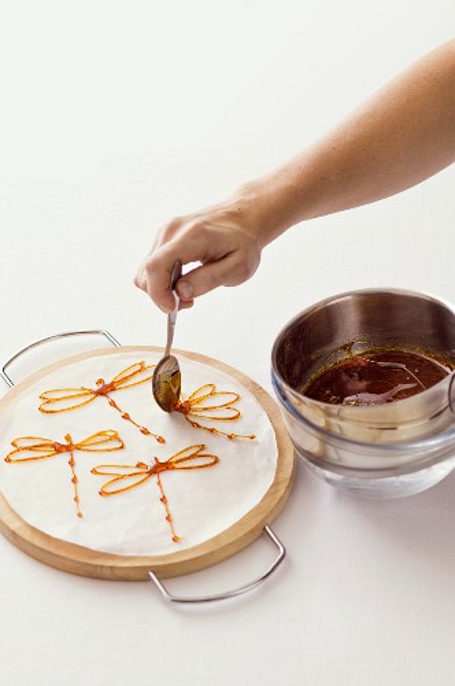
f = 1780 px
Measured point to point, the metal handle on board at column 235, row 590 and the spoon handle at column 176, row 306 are 0.27 metres apart.
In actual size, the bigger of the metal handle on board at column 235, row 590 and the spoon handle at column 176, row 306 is the metal handle on board.
